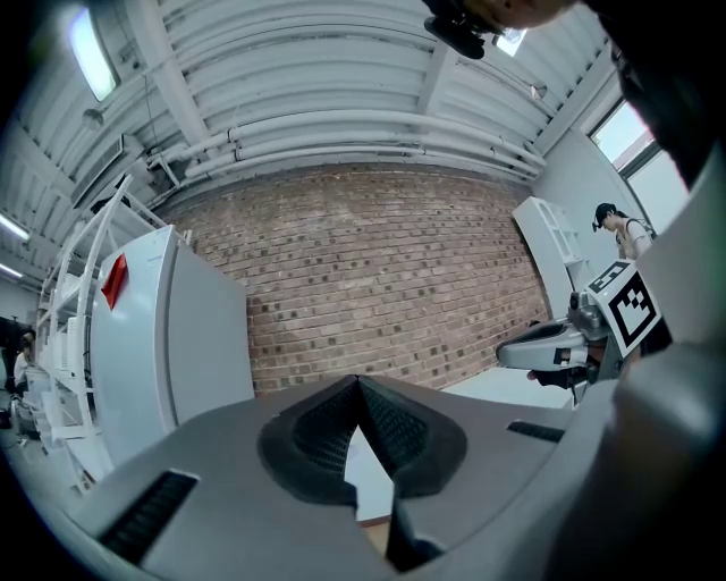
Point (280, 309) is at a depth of 89.7 centimeters.
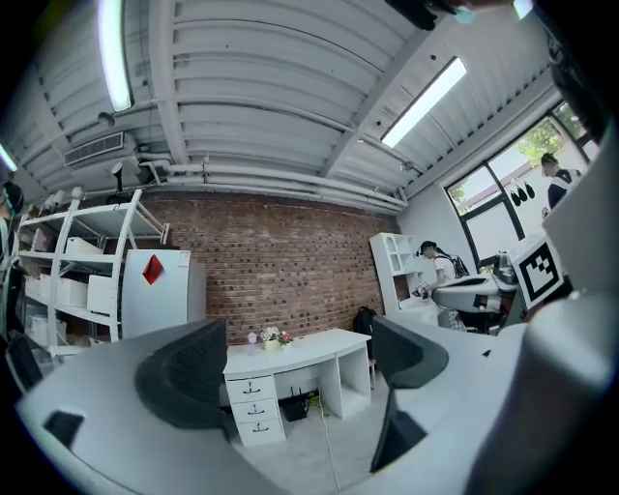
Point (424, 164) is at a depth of 208.7 centimeters.
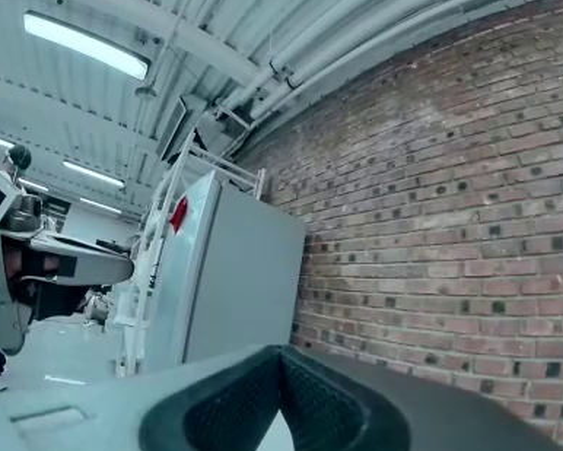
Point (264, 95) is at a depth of 163.2 centimeters.
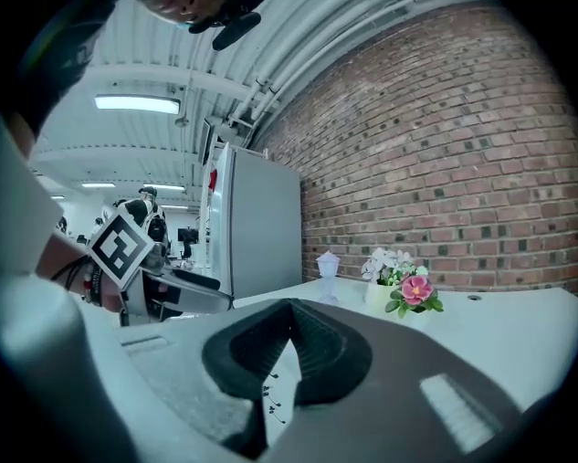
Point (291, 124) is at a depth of 120.3 centimeters.
